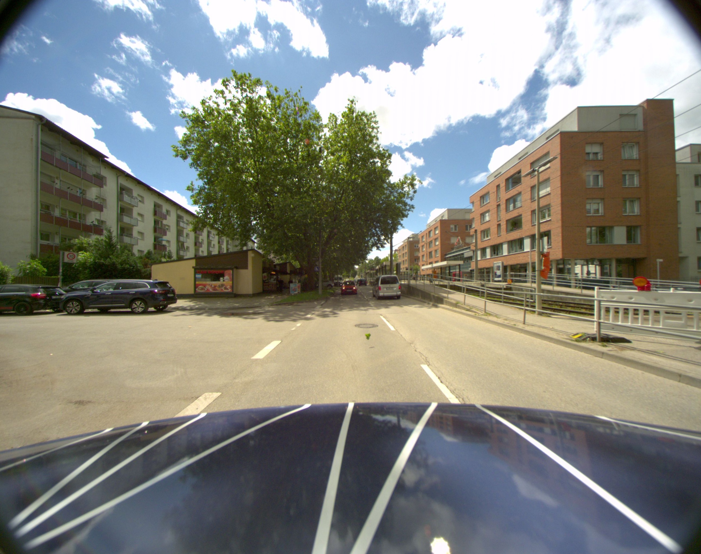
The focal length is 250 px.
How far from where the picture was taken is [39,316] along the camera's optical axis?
11.8 metres

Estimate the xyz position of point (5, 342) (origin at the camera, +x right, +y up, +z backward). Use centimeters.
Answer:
(-983, -176, -698)

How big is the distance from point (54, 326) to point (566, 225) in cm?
3642

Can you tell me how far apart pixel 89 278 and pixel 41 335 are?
1468 cm

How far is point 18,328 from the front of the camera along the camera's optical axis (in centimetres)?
878

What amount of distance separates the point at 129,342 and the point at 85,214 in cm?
3234

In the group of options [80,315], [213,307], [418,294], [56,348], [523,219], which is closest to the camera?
[56,348]

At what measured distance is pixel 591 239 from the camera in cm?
2485

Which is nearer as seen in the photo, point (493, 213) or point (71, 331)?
point (71, 331)

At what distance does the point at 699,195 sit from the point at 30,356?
1923 inches

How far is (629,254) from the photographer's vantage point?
24281mm

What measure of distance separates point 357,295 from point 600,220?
25.1 m

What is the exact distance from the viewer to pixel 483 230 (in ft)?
129

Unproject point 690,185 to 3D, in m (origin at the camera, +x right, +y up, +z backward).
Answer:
(34.99, 9.70, -25.47)

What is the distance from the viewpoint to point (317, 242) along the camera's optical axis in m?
26.0

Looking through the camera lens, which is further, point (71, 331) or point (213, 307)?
point (213, 307)

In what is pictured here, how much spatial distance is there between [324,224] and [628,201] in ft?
101

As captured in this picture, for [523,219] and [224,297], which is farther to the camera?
[523,219]

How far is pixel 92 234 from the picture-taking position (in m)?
26.9

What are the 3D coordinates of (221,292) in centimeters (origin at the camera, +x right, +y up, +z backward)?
(-1108, -109, -2100)

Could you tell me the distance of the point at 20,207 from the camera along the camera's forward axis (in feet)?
68.8

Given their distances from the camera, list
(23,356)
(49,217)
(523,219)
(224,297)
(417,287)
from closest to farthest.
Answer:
1. (23,356)
2. (417,287)
3. (224,297)
4. (49,217)
5. (523,219)

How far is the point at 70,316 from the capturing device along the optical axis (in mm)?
11475
